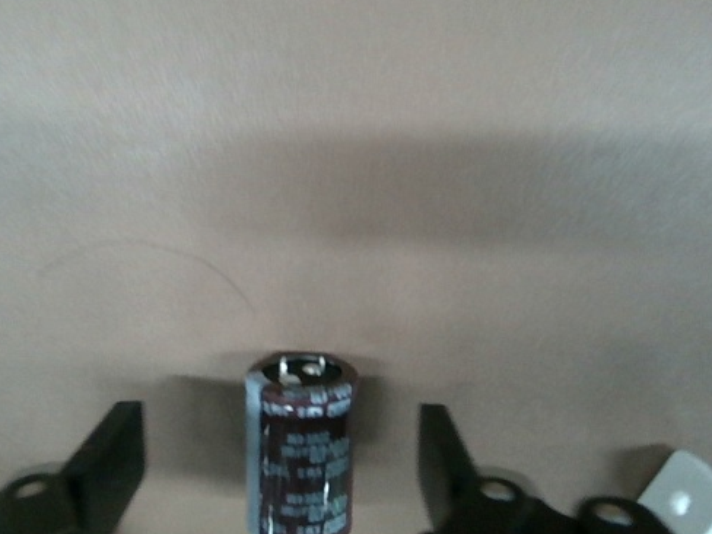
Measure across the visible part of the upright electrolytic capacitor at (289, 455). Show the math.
Physical size ≈ 2.7 cm
Endpoints: (245, 455), (350, 455)
Size in the image = 350 - 245 = 105 px
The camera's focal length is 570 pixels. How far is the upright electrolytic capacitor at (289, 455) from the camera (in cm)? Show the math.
Distance from the camera = focal length × physical size / size in the image = 570 × 2.7 / 105 = 14.7 cm
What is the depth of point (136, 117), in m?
0.159
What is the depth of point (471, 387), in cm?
16.7
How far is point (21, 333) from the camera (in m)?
0.169
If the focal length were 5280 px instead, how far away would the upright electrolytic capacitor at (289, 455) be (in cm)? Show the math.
Distance from the camera = focal length × physical size / size in the image = 5280 × 2.7 / 105 = 135.8 cm
